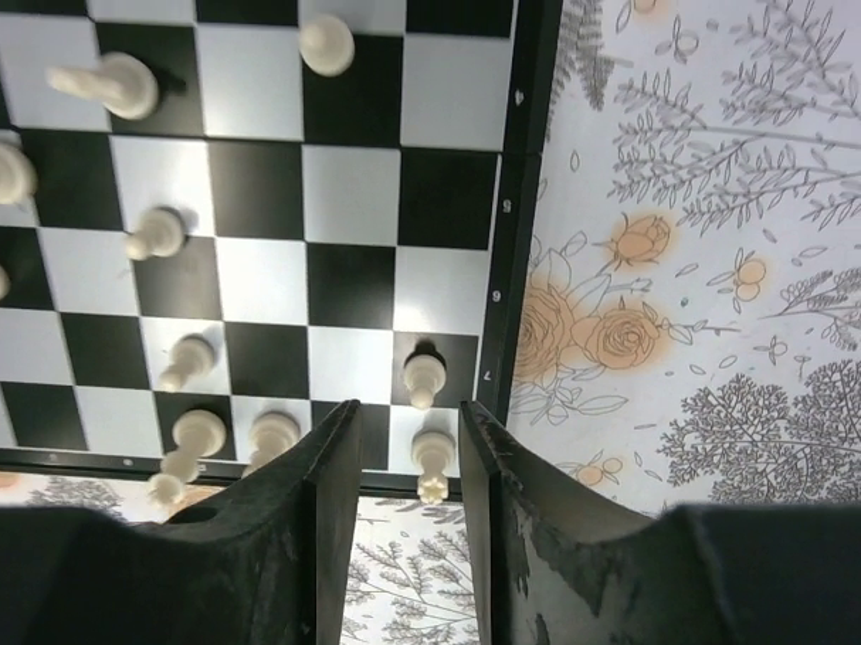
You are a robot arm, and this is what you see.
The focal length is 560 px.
Determine if the cream-white pawn at (x=159, y=237) is positioned left of the end effector. Answer yes or no.
Yes
hand lined up w/ the white pawn at (x=326, y=38) to within 2 in? Answer yes or no.
No
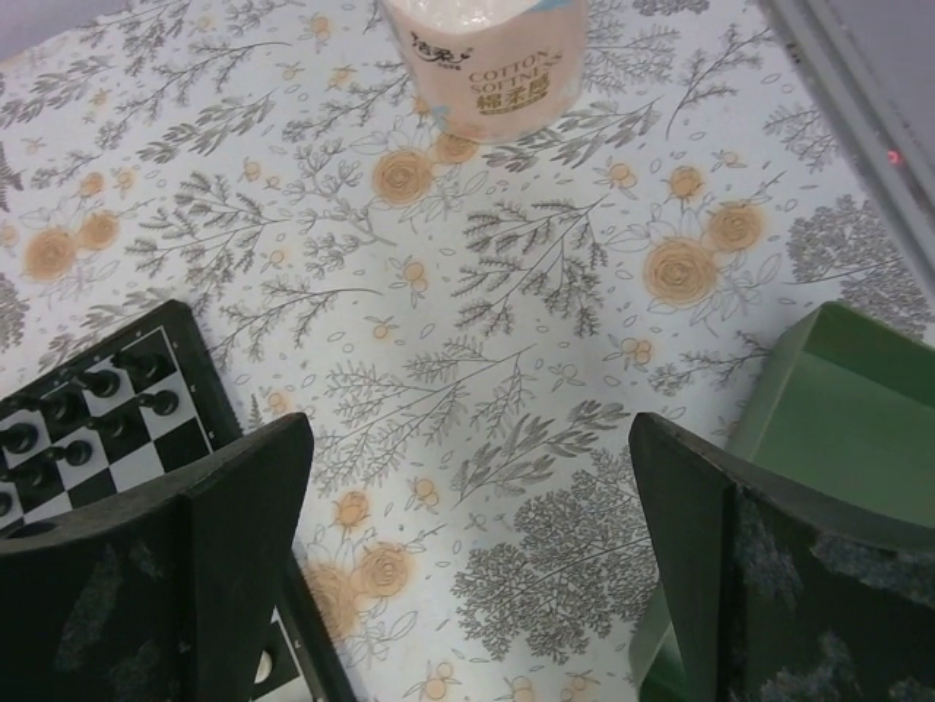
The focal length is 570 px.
Determine if the small chequered black-bordered board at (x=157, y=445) is positioned left of the end effector. Answer yes or no.
Yes
